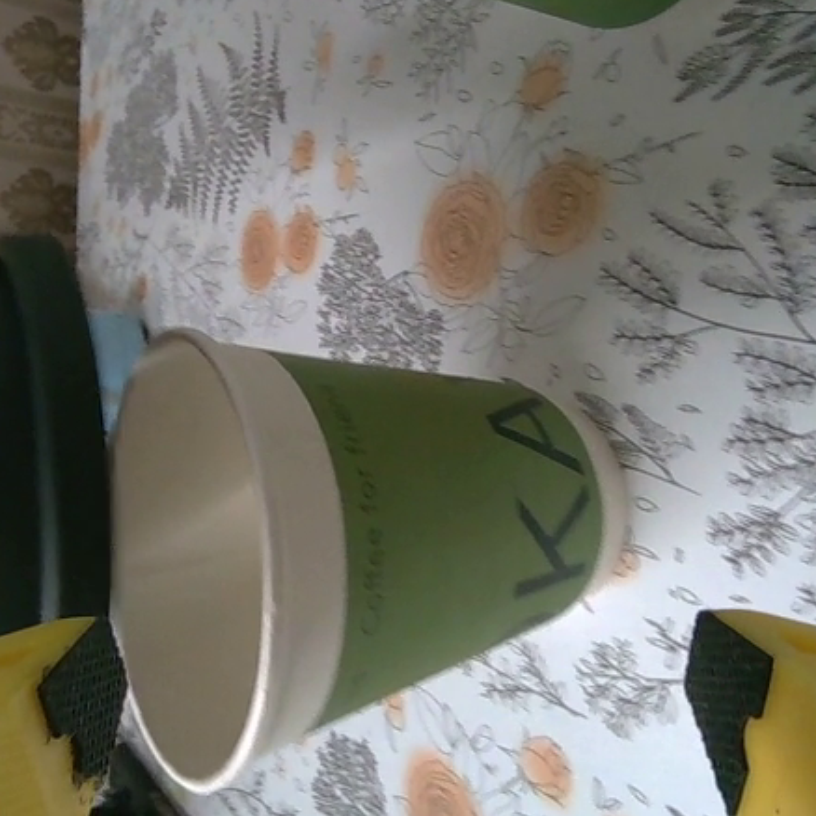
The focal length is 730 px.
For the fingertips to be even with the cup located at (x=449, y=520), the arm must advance 4.6 cm.
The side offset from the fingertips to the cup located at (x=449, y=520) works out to 0.9 cm to the right.
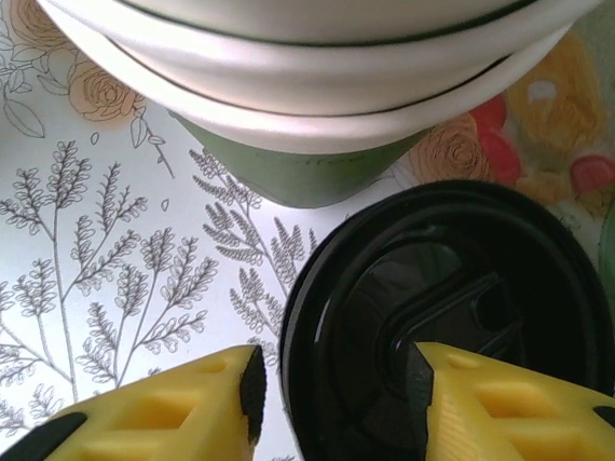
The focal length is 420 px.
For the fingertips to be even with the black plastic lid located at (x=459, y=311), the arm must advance 2.8 cm.
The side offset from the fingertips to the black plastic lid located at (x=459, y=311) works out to 3.6 cm to the right.
